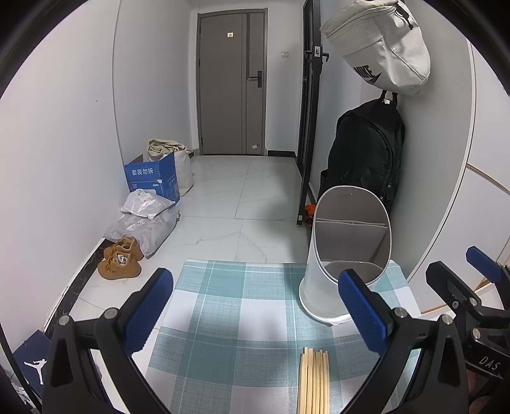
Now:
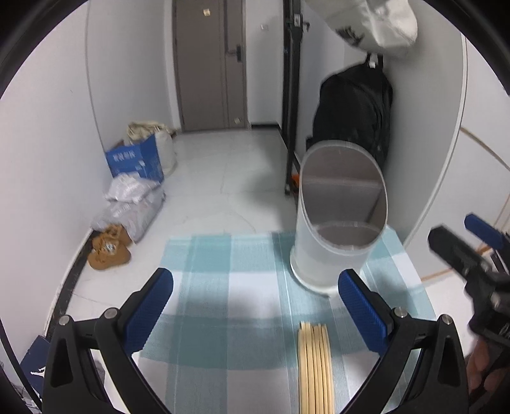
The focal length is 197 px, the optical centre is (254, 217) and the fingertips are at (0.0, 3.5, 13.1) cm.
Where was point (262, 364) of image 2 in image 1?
[266, 383]
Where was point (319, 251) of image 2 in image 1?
[327, 283]
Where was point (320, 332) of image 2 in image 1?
[321, 358]
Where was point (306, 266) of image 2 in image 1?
[313, 297]
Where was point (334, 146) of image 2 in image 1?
[347, 189]
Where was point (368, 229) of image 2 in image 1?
[372, 266]
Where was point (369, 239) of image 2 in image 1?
[373, 276]
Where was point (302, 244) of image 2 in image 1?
[312, 276]
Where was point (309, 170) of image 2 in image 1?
[323, 210]
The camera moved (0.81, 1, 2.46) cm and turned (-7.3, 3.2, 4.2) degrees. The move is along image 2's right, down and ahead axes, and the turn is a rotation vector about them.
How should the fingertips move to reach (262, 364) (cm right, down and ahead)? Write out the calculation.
Same point in image 1: (266, 383)
Lens distortion: too large to triangulate
Estimated depth: about 18.4 cm
Right of the camera: about 1.0 cm
Down from the camera: about 17.3 cm
From the fingertips = (right, down, depth) - fingertips = (1.0, 17.3, 18.4) - (0.0, 3.5, 13.1) = (1.0, 13.8, 5.3) cm
Is that point where the fingertips would close? no
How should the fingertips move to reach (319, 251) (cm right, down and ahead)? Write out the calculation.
Same point in image 1: (327, 283)
Lens distortion: small
Without the rotation = (327, 283) rotated by (7.3, -3.2, -4.2) degrees = (316, 250)
Shift in x = 316 - 319 = -3 px, too small to triangulate
Estimated depth: about 19.6 cm
Right of the camera: about 6.8 cm
Down from the camera: about 3.5 cm
From the fingertips = (right, down, depth) - fingertips = (6.8, 3.5, 19.6) - (0.0, 3.5, 13.1) = (6.8, 0.0, 6.5) cm
Is that point where the fingertips would close? no
